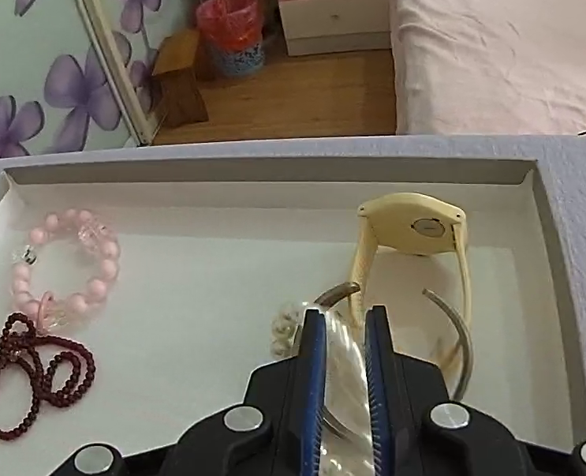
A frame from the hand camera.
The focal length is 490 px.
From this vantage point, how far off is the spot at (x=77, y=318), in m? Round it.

Depth: 0.23 metres.

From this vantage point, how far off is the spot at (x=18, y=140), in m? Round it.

Depth: 1.07 metres.

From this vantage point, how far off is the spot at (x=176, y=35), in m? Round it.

Depth: 1.73 metres.

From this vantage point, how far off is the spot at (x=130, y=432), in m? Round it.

Depth: 0.19 metres.

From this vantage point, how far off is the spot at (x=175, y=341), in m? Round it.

Depth: 0.22 metres.

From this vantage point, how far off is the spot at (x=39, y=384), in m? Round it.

Depth: 0.21 metres.

